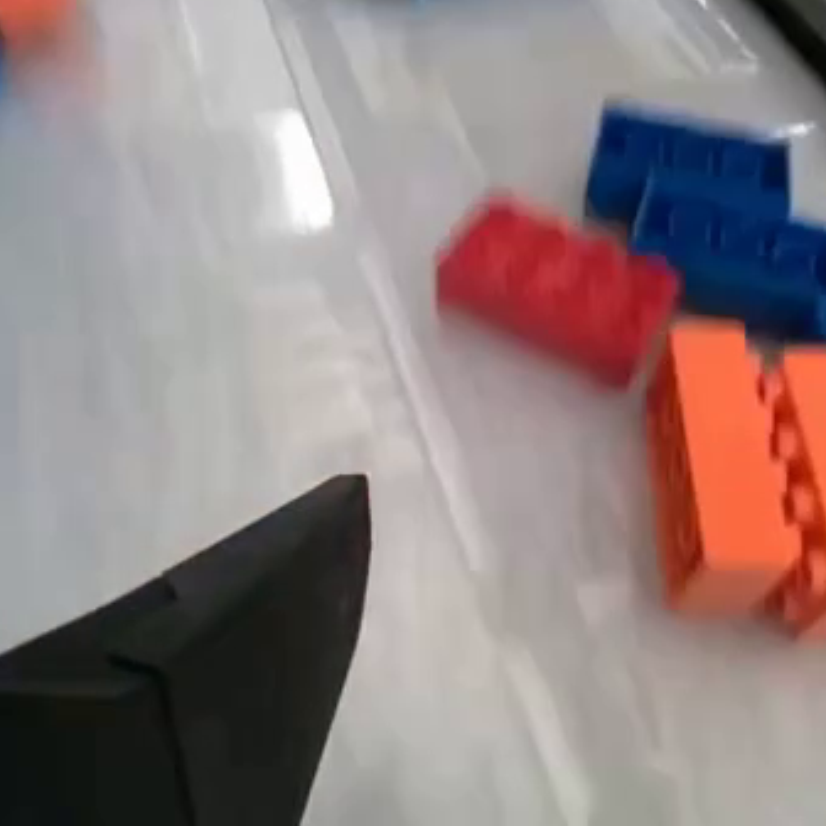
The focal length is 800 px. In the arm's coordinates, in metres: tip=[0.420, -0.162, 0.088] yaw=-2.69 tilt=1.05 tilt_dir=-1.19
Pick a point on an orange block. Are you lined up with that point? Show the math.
Orange block: pixel (751, 473)
Spot straight below the gripper: (527, 709)
Gap right in the picture ≈ 0.046 m
Gap up in the picture ≈ 0.041 m
Picture right, in the arm's axes = (cos(yaw), sin(yaw)) = (cos(-2.69), sin(-2.69)) = (-0.900, -0.436)
Picture up, in the arm's axes = (-sin(yaw), cos(yaw)) = (0.436, -0.900)
Move = gap right * picture right + gap up * picture up = 0.046 * (-0.900, -0.436) + 0.041 * (0.436, -0.900) = (-0.024, -0.057) m
Target = tip + move = (0.420, -0.162) + (-0.024, -0.057) = (0.396, -0.219) m
Distance to move = sqrt((-0.024)^2 + (-0.057)^2) = 0.062 m
Lined up (within 0.02 m)? 0.062 >= 0.02, so no
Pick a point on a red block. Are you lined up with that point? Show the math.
Red block: pixel (559, 291)
Spot straight below the gripper: (527, 709)
Gap right in the picture ≈ 0.005 m
Gap up in the picture ≈ 0.102 m
Picture right, in the arm's axes = (cos(yaw), sin(yaw)) = (cos(-2.69), sin(-2.69)) = (-0.900, -0.436)
Picture up, in the arm's axes = (-sin(yaw), cos(yaw)) = (0.436, -0.900)
Move = gap right * picture right + gap up * picture up = 0.005 * (-0.900, -0.436) + 0.102 * (0.436, -0.900) = (0.040, -0.094) m
Target = tip + move = (0.420, -0.162) + (0.040, -0.094) = (0.460, -0.256) m
Distance to move = sqrt(0.040^2 + (-0.094)^2) = 0.102 m
Lined up (within 0.02 m)? 0.102 >= 0.02, so no
